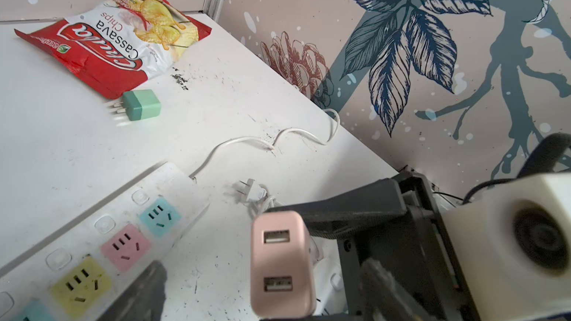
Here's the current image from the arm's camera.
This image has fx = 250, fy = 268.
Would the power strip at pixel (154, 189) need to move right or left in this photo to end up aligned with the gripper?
right

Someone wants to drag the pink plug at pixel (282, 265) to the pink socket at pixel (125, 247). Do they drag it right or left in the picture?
left

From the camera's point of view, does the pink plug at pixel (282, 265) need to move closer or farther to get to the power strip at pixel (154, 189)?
farther

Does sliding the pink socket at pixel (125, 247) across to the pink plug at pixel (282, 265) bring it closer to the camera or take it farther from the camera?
closer

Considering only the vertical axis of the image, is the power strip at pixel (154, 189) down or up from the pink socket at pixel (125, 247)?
up

